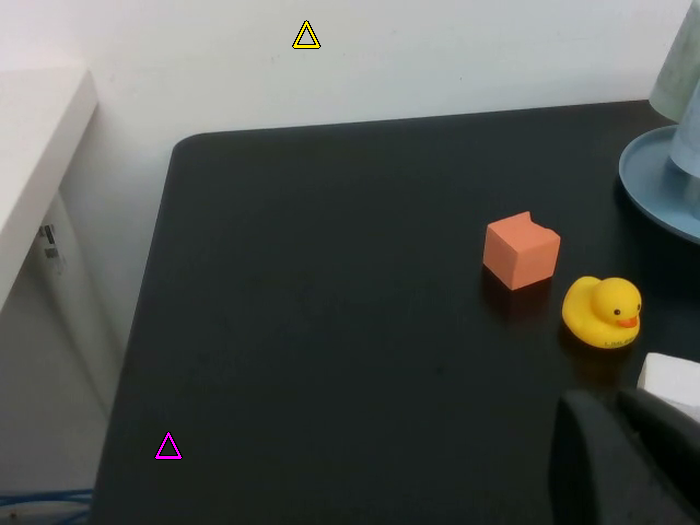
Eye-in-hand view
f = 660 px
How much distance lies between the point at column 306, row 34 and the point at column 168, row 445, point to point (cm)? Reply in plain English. They're about 41.7 centimeters apart.
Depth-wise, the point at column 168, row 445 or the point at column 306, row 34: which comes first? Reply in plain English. Should be the point at column 168, row 445.
